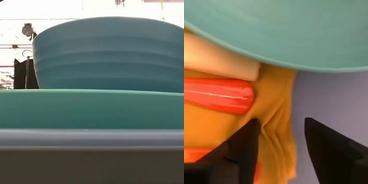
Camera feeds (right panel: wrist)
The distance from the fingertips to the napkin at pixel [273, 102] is 1.5 centimeters.
